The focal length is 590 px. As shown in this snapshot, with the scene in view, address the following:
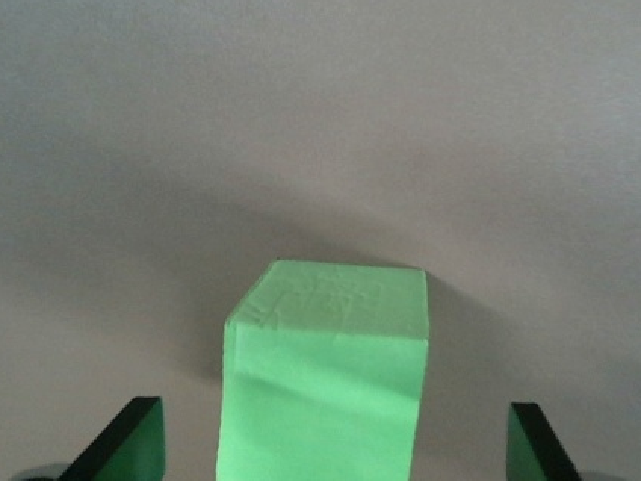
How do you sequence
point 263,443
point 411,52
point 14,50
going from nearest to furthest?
point 263,443, point 411,52, point 14,50

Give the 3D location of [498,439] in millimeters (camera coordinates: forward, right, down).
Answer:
(232, 71, 79)

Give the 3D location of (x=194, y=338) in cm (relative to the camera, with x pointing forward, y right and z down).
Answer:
(24.0, -4.9, 3.8)

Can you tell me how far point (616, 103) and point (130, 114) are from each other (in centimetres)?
17.3

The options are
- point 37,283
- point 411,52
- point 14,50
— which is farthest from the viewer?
point 37,283

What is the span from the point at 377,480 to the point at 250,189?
0.109 m

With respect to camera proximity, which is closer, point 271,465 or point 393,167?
point 271,465

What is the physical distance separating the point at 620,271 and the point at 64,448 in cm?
23.8

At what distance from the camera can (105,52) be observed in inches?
8.40

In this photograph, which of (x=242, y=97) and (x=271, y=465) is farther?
(x=242, y=97)

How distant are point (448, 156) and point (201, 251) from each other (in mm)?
100

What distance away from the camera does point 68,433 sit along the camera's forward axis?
0.857 feet

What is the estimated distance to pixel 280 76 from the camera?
0.676 feet

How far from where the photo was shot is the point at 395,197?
21.2 cm

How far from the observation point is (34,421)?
262 millimetres

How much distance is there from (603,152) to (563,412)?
102 mm

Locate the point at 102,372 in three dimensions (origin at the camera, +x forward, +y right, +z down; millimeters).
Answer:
(250, -88, 54)

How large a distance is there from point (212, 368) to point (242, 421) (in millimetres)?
74

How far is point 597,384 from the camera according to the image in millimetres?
220

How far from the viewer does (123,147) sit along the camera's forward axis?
222 millimetres

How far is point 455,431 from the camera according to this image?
234mm

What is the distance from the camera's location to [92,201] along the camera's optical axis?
0.755 ft
